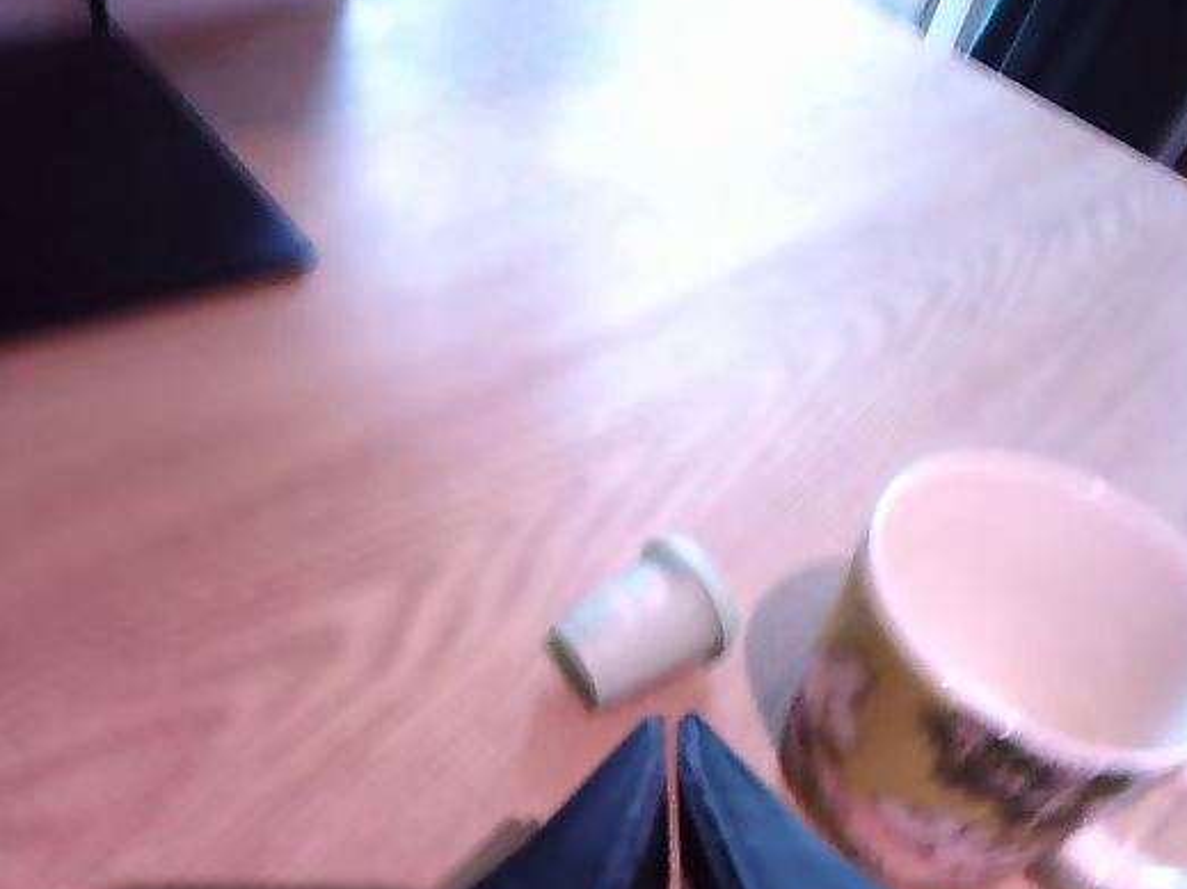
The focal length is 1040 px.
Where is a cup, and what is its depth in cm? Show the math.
Pixel: (1034, 659)
Endpoints: (1031, 861), (1072, 468)
Size in the image = sqrt((1072 - 1031)^2 + (861 - 468)^2) = 395 px
Real size: about 9.3 cm
Distance from the camera = focal length * real size / size in the image = 1040 * 9.3 / 395 = 24.5 cm
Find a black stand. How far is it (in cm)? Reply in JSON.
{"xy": [62, 190], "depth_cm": 36.0}
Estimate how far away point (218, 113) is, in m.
0.42
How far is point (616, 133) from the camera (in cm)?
48.0
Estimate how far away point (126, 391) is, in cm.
31.5
